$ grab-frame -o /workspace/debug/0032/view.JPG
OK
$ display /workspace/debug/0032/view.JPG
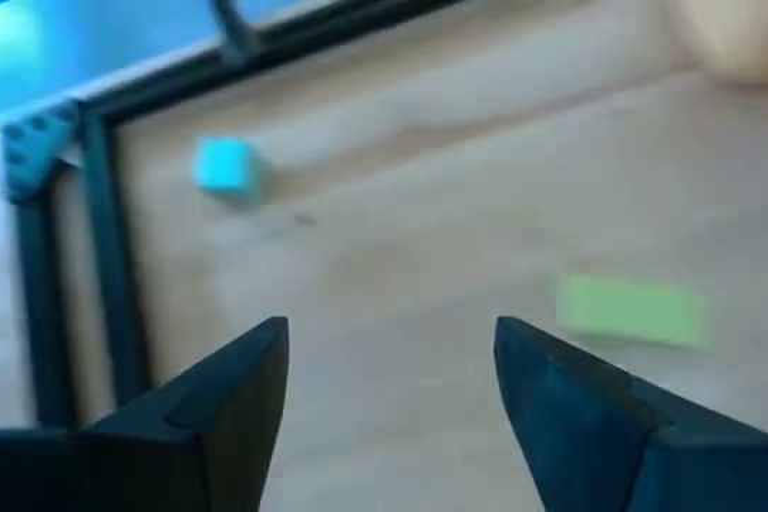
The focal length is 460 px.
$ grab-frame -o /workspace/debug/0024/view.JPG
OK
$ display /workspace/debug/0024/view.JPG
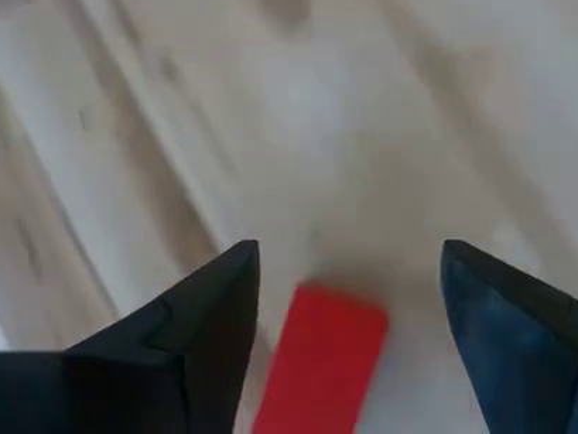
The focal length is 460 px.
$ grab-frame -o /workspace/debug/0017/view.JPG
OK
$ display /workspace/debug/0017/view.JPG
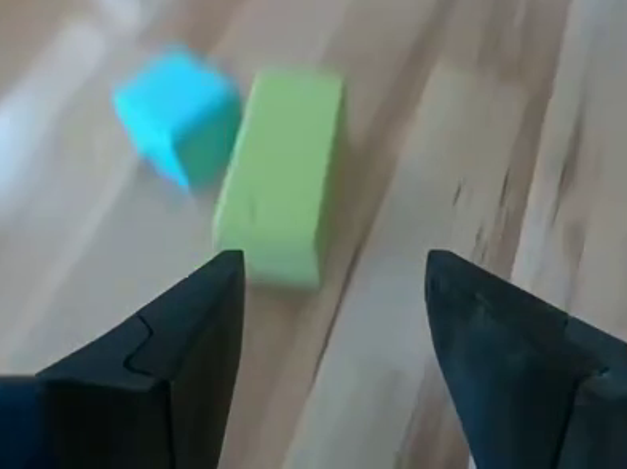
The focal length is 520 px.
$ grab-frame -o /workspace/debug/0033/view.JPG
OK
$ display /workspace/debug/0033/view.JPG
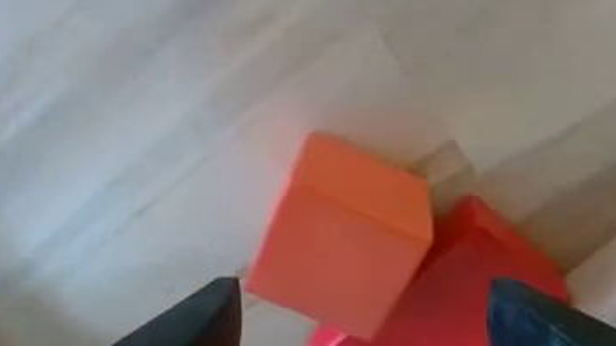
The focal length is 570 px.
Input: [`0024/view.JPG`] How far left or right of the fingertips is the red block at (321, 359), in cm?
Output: Left: 0.8 centimetres.
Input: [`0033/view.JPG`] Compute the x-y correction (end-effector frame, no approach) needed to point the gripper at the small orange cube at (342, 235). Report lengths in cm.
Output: Left: 0.5 centimetres, up: 1.1 centimetres.
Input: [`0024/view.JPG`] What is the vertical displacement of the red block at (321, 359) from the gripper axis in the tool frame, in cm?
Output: Down: 4.7 centimetres.
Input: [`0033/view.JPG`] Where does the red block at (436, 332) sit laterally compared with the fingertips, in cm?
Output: Right: 1.8 centimetres.
